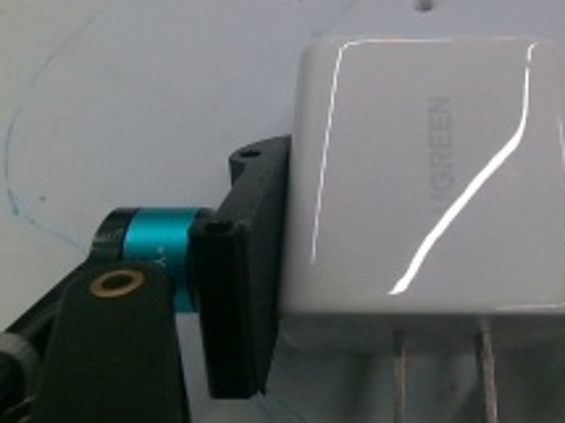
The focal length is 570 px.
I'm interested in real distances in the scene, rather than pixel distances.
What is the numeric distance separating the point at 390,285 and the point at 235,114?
6.6 centimetres

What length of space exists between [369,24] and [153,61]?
0.05 m

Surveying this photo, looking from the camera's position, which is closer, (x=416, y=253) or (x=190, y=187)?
(x=416, y=253)

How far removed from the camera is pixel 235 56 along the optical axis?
13.3cm

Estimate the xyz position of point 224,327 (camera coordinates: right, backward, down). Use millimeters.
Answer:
(-7, -73, 14)

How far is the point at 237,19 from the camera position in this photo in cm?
13.8

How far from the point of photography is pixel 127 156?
4.97 inches

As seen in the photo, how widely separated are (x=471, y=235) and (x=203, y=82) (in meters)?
0.08

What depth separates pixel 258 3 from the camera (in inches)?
5.48

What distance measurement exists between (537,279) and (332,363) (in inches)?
1.62

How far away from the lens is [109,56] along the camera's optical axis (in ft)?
0.46

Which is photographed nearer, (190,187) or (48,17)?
(190,187)

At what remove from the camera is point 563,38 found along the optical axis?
121 millimetres

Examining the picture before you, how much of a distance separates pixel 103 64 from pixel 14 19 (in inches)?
1.13

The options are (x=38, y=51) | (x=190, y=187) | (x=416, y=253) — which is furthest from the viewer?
(x=38, y=51)

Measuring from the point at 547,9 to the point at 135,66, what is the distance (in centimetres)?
9.8

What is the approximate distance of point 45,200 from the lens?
12.5 centimetres

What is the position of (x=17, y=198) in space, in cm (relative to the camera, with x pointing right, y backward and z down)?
(-5.3, -12.6, -0.3)

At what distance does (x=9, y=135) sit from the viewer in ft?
0.44

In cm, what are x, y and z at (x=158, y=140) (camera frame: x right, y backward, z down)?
(-2.5, -12.6, -1.5)

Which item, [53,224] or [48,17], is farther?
[48,17]

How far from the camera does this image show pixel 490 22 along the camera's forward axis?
0.13 m

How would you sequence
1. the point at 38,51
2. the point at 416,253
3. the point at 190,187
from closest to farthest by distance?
the point at 416,253, the point at 190,187, the point at 38,51
